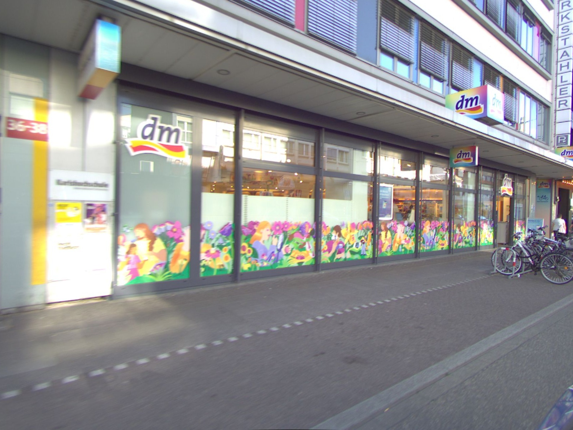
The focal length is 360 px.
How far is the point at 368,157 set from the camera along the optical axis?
1097cm

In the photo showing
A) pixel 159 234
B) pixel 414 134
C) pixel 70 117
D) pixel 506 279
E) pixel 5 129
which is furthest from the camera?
pixel 414 134

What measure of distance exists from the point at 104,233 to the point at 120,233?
0.71 feet

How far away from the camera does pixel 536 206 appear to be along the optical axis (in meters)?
20.2

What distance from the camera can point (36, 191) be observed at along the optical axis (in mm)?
4780

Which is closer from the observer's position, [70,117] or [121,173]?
[70,117]

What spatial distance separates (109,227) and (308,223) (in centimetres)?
401

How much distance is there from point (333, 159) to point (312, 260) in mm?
2943

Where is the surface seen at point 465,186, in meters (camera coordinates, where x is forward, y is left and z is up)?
(13.84, -7.07, 1.09)

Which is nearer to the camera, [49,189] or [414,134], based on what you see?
[49,189]

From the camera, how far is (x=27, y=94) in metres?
4.68

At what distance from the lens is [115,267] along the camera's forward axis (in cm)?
538

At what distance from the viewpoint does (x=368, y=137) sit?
9.06 m

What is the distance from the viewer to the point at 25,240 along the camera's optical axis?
4725mm

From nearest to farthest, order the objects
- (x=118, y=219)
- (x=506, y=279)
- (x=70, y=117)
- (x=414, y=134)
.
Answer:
(x=70, y=117) → (x=118, y=219) → (x=506, y=279) → (x=414, y=134)

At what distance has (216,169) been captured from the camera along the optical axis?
1052 cm

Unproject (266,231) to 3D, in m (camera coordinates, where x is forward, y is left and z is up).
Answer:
(7.16, 0.41, -0.32)

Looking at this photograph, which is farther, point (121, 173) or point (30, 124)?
point (121, 173)

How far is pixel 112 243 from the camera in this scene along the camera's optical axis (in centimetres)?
538

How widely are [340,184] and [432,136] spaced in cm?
312

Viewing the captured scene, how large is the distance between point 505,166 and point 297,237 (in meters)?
11.3

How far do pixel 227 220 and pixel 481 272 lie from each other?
21.0 ft

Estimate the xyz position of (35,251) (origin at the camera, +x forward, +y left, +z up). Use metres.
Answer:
(4.81, 3.34, -0.47)
